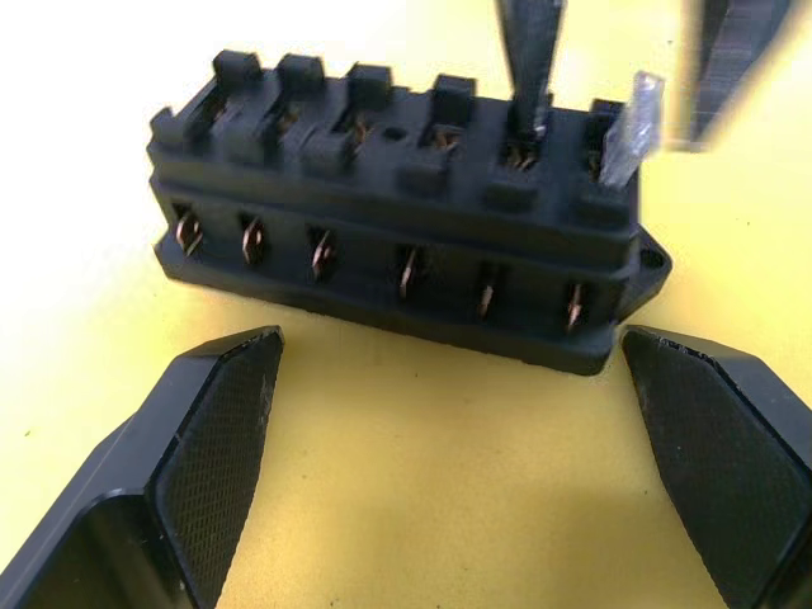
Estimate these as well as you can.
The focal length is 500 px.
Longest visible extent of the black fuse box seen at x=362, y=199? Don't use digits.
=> ten centimetres
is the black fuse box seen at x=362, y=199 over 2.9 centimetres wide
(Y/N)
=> Y
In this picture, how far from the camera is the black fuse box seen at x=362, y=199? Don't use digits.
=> eight centimetres
